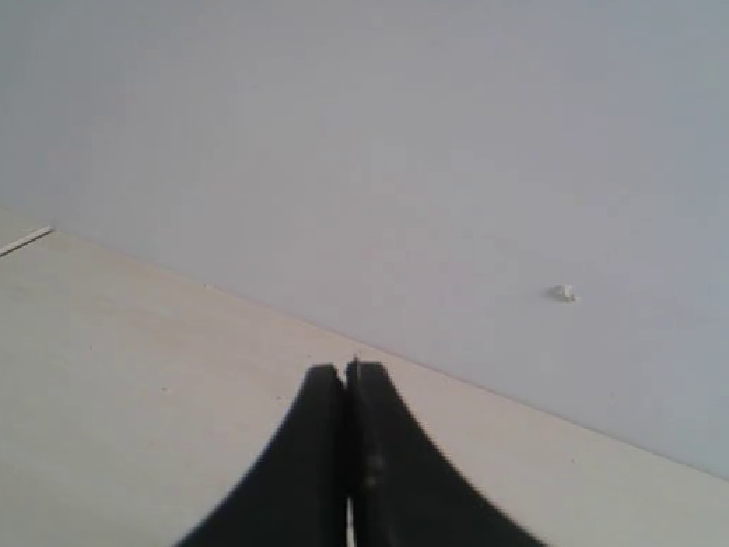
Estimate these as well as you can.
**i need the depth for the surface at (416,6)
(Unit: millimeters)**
It's about 580 millimeters away.

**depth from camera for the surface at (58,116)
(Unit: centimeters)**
Its depth is about 66.2 centimeters.

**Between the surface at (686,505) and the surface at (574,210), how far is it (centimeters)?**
Around 28.8 centimeters.

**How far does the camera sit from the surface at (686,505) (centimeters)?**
Looks like 66.1 centimeters.

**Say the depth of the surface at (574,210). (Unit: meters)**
Around 0.636 meters.

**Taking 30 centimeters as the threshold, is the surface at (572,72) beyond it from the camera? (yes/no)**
yes

